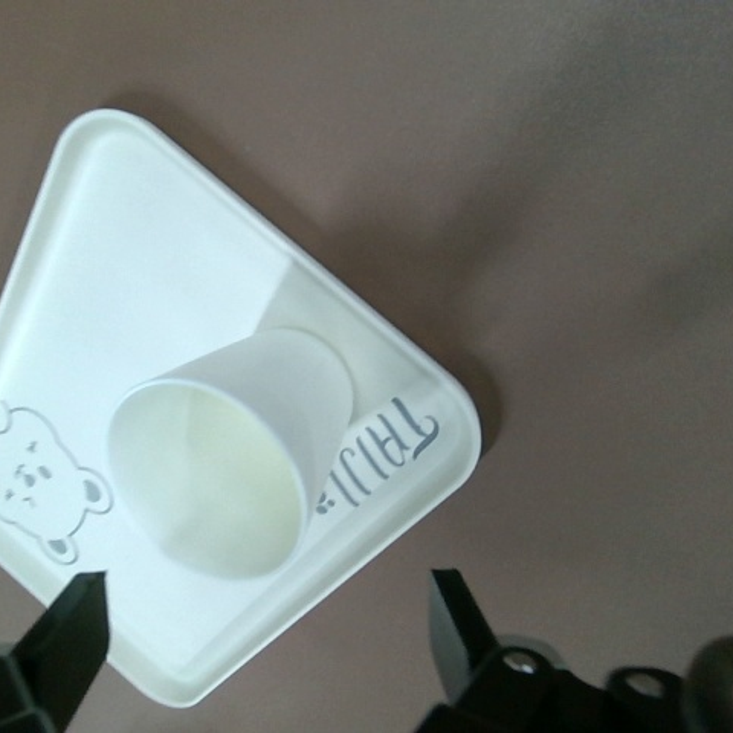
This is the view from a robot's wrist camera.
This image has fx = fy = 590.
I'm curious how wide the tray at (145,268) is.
approximately 22.0 cm
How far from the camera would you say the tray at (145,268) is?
approximately 26.2 cm
